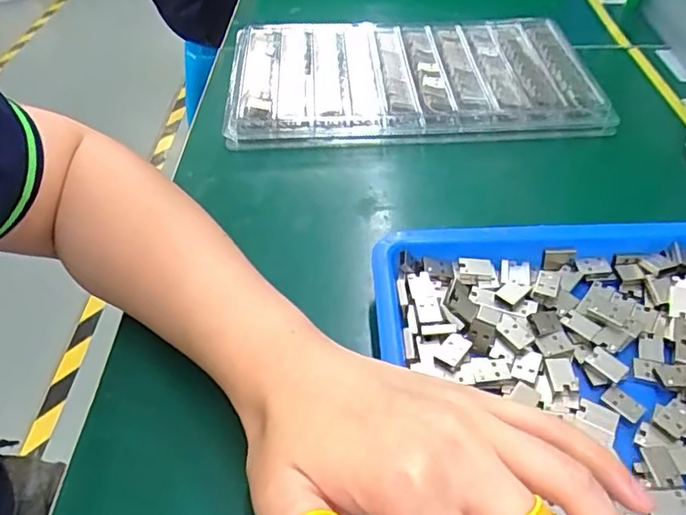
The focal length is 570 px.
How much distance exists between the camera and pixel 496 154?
421mm

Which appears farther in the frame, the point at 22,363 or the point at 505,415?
the point at 22,363

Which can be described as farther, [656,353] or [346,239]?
[346,239]

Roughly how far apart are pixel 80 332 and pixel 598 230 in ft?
3.933

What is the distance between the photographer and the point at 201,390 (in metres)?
0.271

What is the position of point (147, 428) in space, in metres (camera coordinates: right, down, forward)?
(-0.092, 0.080, 0.266)

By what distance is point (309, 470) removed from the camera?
180 millimetres

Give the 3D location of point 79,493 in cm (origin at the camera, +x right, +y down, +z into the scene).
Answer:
(-11.6, 10.4, 25.1)

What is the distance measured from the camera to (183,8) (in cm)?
120.8

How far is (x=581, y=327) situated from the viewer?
0.290m

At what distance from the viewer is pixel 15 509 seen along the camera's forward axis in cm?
38.0

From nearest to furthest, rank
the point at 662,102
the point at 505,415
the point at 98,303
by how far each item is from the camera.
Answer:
the point at 505,415, the point at 662,102, the point at 98,303

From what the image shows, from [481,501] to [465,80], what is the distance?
0.364m

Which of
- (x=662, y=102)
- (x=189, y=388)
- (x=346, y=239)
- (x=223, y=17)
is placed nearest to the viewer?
(x=189, y=388)

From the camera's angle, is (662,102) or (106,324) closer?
(662,102)

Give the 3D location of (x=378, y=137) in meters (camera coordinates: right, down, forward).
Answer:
(0.027, -0.092, 0.433)

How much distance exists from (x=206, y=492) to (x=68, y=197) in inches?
6.92

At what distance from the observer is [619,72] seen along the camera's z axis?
511mm

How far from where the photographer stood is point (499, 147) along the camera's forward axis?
426 millimetres

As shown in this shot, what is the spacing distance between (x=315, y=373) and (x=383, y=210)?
0.589ft

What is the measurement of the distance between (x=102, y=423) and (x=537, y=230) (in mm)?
249

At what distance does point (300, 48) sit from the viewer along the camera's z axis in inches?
19.98

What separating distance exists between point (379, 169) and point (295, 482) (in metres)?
0.277
